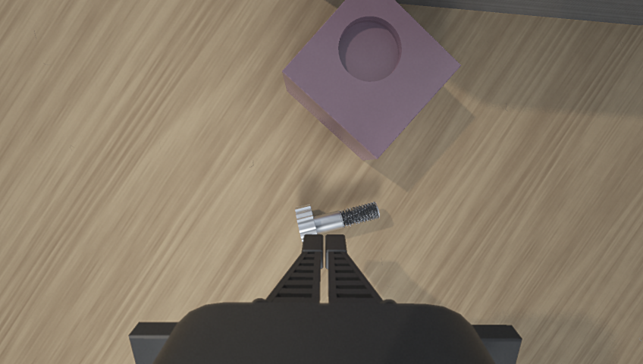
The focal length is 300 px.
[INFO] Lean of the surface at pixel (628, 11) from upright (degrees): 0
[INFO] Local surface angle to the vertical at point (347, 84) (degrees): 90
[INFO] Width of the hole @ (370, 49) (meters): 0.03
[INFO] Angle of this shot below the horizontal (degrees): 86
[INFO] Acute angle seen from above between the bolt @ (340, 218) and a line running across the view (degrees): 14
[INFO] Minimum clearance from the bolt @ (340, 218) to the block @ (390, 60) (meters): 0.03
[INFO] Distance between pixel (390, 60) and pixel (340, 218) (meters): 0.10
